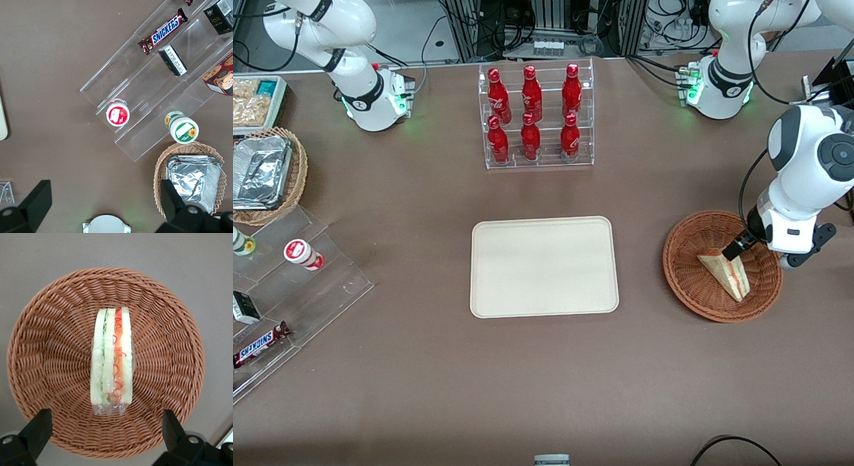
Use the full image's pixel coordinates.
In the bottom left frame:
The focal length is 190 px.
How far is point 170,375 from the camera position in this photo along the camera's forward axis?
1.055 ft

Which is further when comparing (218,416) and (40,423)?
(218,416)

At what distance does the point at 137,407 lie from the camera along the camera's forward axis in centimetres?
33.0

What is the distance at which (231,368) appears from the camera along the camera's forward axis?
0.33 meters

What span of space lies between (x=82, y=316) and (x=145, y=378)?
5.82 inches

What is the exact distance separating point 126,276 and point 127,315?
0.173 ft

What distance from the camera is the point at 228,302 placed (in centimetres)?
31.8

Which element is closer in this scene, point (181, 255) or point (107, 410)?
point (107, 410)

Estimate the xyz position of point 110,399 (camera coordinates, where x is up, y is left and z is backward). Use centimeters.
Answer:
(-5.5, 0.6, -20.5)

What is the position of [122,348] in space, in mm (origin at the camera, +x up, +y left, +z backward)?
(1, -8, -236)

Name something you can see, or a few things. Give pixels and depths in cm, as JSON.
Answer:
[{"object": "sandwich", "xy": [111, 360], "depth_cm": 22.5}]

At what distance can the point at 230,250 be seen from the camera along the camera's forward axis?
306 mm

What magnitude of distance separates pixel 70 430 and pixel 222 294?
34.6cm

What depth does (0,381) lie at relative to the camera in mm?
341

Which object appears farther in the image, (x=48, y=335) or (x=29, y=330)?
(x=48, y=335)

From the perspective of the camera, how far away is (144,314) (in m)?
0.31

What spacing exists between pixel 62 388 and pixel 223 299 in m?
0.32

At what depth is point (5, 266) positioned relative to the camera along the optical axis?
1.028 feet
